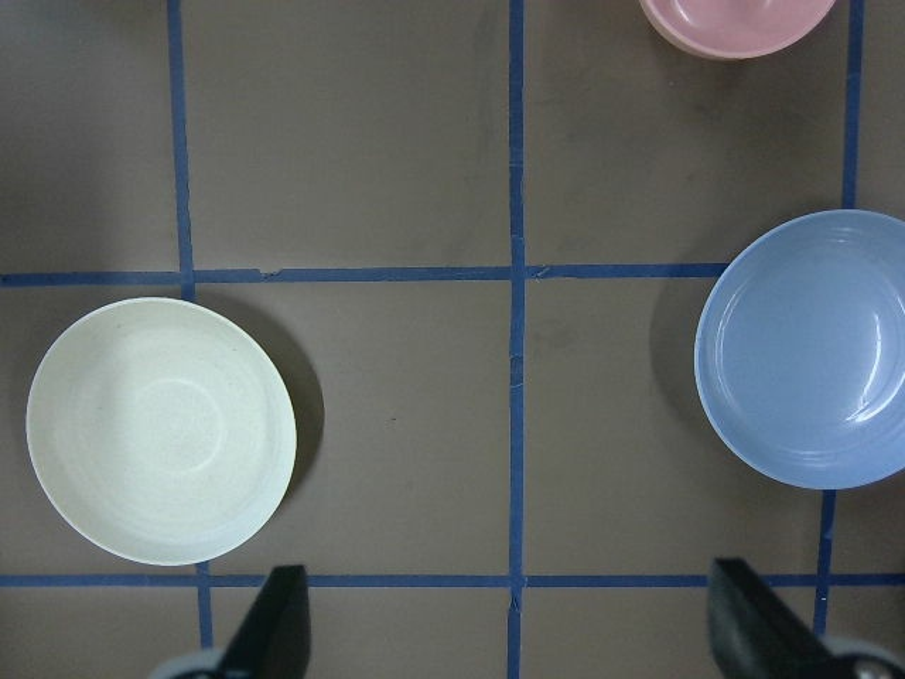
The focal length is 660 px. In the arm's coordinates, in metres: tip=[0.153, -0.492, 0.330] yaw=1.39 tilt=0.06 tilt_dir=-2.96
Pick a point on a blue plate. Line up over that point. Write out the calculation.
Blue plate: pixel (799, 343)
Spot straight below the gripper: (482, 390)
Offset right in the image ≈ 0.232 m
Offset up in the image ≈ 0.030 m
Image right, in the arm's axes = (cos(yaw), sin(yaw)) = (cos(1.39), sin(1.39)) = (0.180, 0.984)
Image up, in the arm's axes = (-sin(yaw), cos(yaw)) = (-0.984, 0.180)
Move = offset right × image right + offset up × image up = 0.232 × (0.180, 0.984) + 0.030 × (-0.984, 0.180) = (0.012, 0.234) m
Target = tip + move = (0.153, -0.492) + (0.012, 0.234) = (0.165, -0.258) m
Length of the move = √(0.012² + 0.234²) = 0.234 m
Lined up to begin with (within 0.02 m)? 0.234 ≥ 0.02, so no
